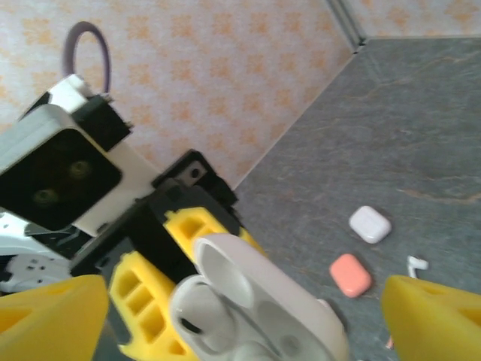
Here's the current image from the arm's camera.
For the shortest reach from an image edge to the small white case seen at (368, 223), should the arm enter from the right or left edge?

right

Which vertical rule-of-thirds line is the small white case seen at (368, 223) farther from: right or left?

left

